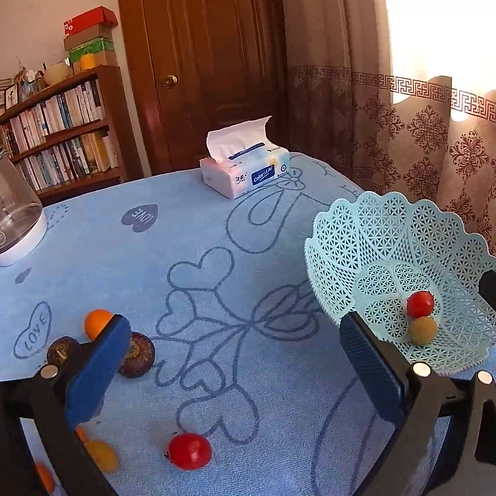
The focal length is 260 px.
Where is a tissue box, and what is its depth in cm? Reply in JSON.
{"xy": [255, 167], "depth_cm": 38.9}
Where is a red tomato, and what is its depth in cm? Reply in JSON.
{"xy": [189, 451], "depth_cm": 12.3}
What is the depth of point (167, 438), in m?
0.147
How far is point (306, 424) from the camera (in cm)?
14.7
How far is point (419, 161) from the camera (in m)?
0.609
